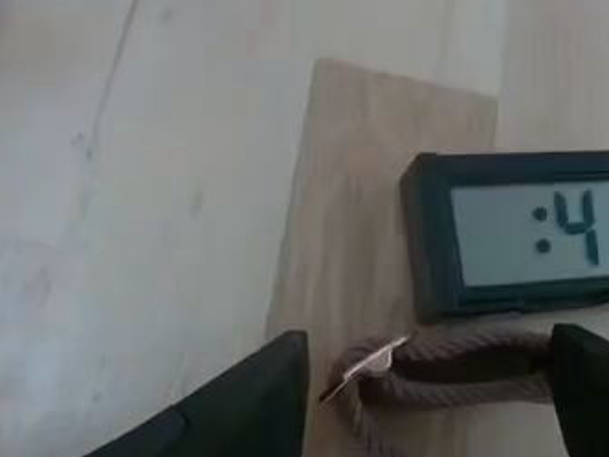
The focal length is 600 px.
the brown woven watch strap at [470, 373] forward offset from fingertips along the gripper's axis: 0.010 m
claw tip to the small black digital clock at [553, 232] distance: 0.040 m
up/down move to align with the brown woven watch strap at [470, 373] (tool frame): down: 0.011 m
